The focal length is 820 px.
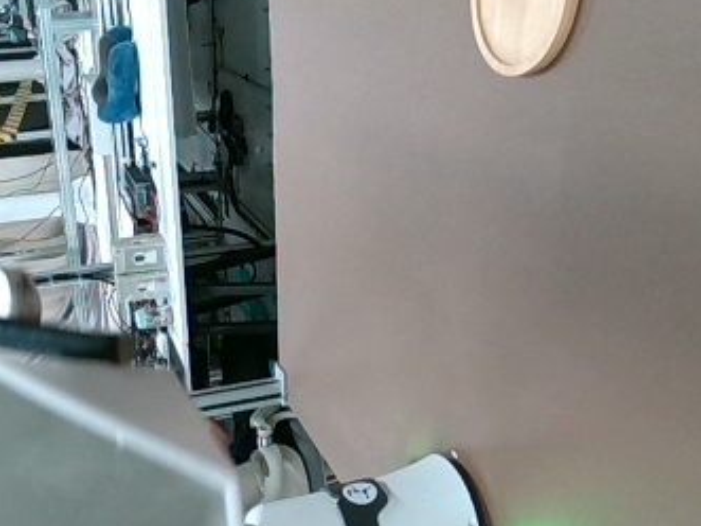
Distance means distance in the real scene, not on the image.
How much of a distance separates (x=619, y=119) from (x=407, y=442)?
590 millimetres

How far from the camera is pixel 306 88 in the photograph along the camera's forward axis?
1.323m

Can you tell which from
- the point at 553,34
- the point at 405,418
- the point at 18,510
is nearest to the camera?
the point at 18,510

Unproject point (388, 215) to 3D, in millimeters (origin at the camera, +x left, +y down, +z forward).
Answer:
(-46, -59, 1080)

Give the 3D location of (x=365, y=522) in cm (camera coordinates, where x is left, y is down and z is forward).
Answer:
(-1.6, 28.9, 90.1)

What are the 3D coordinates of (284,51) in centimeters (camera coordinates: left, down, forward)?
(11.3, -34.7, 139.2)

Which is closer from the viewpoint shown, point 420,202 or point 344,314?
point 420,202

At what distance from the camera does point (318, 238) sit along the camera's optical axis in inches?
53.42

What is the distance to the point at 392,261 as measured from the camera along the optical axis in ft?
3.577

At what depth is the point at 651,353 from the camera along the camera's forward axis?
0.652 meters

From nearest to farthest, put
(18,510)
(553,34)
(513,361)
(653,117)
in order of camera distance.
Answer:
(18,510) → (653,117) → (553,34) → (513,361)

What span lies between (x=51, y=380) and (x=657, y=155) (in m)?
0.543

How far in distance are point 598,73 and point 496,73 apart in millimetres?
149

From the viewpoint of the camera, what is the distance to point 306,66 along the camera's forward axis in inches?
51.59

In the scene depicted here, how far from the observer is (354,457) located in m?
1.323

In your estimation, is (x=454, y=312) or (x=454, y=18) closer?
(x=454, y=18)

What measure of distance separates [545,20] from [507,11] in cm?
5.6

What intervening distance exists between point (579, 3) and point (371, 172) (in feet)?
1.512

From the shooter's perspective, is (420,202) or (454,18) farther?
(420,202)

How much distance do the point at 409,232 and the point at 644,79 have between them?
0.434 metres

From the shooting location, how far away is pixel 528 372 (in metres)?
0.814

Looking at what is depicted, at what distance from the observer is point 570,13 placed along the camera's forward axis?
69.2 cm

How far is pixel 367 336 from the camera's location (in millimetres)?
1204
